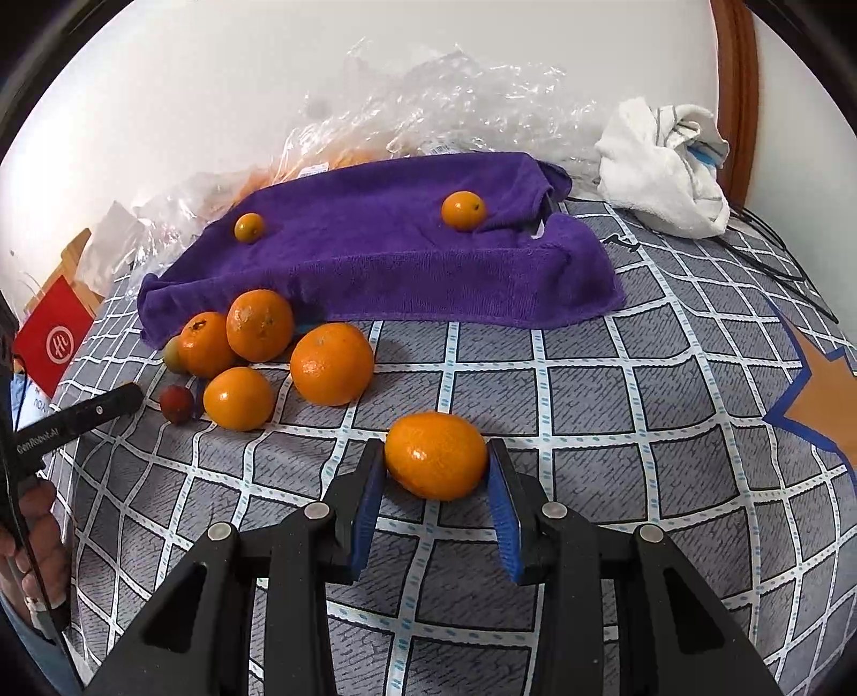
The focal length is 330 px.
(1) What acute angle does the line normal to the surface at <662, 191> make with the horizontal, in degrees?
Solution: 17°
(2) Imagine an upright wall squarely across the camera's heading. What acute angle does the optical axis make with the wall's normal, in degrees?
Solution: 45°
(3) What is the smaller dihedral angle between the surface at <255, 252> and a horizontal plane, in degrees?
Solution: 4°
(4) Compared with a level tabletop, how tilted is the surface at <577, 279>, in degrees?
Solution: 75°
